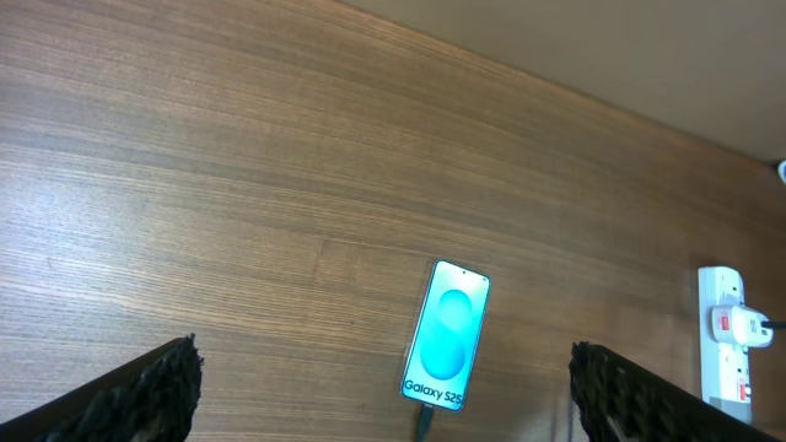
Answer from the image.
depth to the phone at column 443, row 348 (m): 0.418
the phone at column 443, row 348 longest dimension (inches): 5.7
